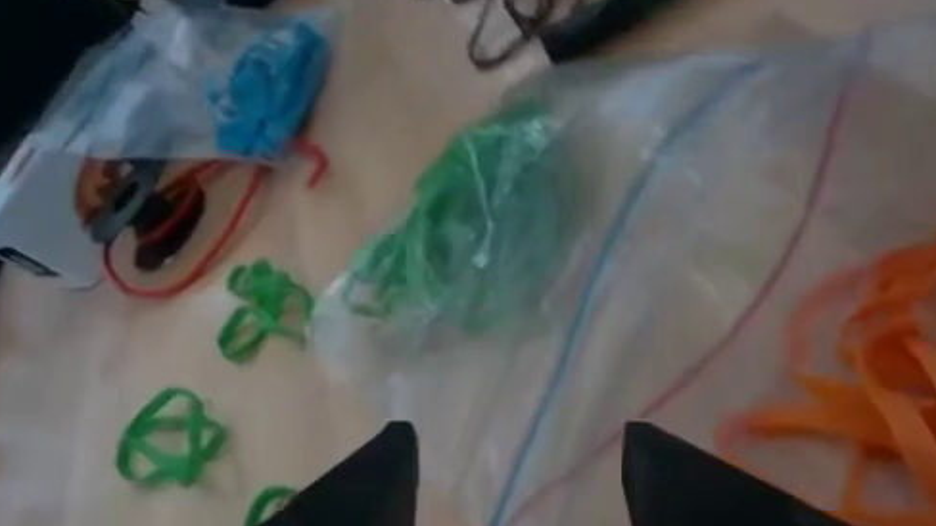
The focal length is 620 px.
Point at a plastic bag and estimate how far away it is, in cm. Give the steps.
Pixel: (701, 135)
Opposite edges: (434, 481), (812, 42)
Span in the image = sqrt((812 - 434)^2 + (481 - 42)^2) = 579 px
Real span ≈ 18.8 cm
Depth = focal length * real span / span in the image = 620 * 18.8 / 579 = 20.1 cm
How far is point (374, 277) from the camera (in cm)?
26.5
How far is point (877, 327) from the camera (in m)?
0.143
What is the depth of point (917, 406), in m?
0.125
